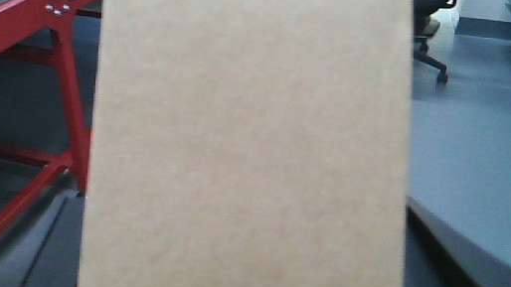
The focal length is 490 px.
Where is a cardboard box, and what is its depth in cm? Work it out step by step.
Pixel: (248, 110)
Endpoints: (94, 102), (409, 115)
Size in the image = √((409 - 94)² + (115 - 102)²) = 315 px
True size ≈ 5.0 cm
Distance from the camera = focal length × true size / size in the image = 490 × 5.0 / 315 = 7.8 cm
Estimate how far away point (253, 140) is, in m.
0.078
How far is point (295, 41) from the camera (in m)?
0.077
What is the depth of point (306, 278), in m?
0.079
